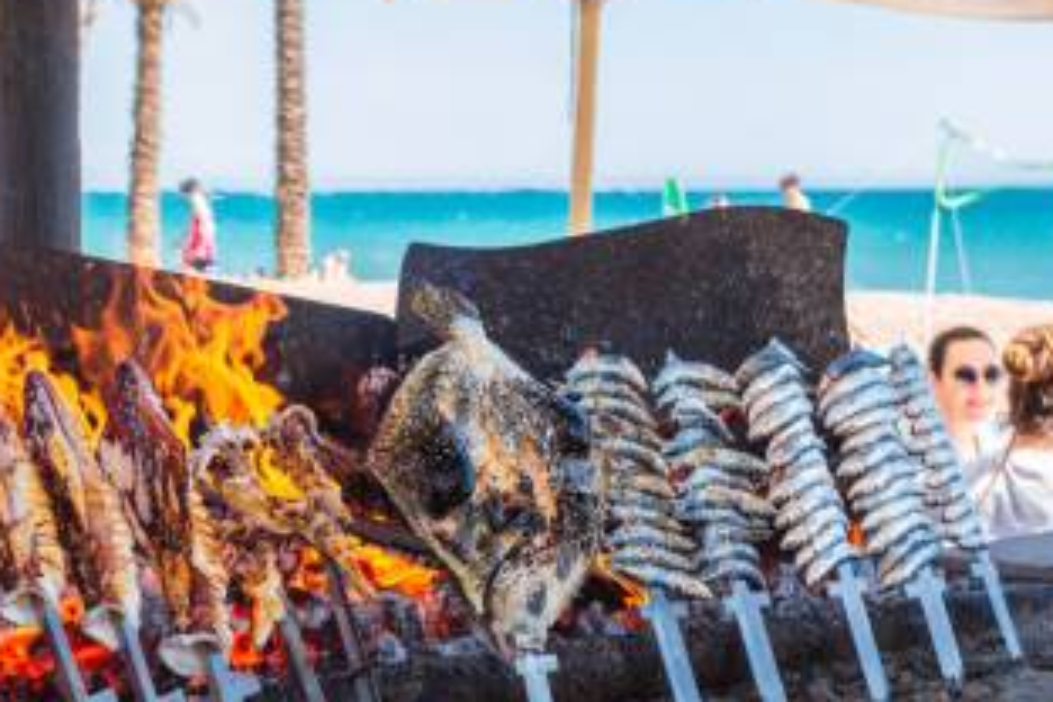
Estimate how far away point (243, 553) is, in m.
3.967
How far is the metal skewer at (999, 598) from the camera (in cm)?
476.2
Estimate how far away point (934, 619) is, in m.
4.512
